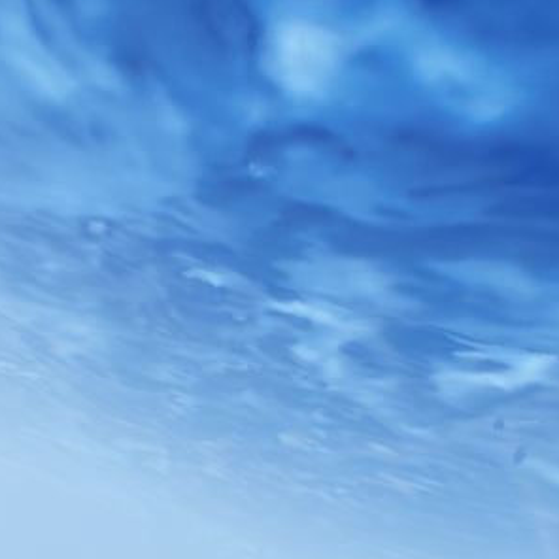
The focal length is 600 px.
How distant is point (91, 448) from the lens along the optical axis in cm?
3919

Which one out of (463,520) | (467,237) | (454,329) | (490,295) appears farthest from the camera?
(463,520)

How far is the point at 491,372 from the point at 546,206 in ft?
19.6

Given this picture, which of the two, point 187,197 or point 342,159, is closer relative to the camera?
point 342,159

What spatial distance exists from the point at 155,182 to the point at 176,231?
1.60 meters

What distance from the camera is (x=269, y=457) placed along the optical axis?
27367mm

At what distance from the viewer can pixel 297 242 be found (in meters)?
12.8

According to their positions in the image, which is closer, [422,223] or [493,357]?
[422,223]

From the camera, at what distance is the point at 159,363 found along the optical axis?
21347 mm

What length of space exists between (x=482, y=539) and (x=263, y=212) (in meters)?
22.5

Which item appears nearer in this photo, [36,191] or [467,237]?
[467,237]

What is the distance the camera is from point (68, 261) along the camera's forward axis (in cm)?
1671

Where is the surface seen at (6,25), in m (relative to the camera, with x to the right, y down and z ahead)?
(-4.58, -4.18, 10.13)

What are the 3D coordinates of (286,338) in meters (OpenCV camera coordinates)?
(0.12, 1.71, 16.67)

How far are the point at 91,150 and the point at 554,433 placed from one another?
13729 millimetres

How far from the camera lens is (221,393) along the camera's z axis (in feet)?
72.2

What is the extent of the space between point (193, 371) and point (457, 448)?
30.0 feet

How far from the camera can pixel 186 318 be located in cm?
1748

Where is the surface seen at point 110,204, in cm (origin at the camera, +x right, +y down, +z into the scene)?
(-389, -164, 1369)

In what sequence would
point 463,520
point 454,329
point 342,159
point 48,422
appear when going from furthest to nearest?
point 48,422
point 463,520
point 454,329
point 342,159

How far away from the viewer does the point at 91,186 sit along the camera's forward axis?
1329 cm

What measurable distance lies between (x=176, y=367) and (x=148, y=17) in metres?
13.9

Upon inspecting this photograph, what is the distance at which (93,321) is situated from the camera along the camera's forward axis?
19949 millimetres
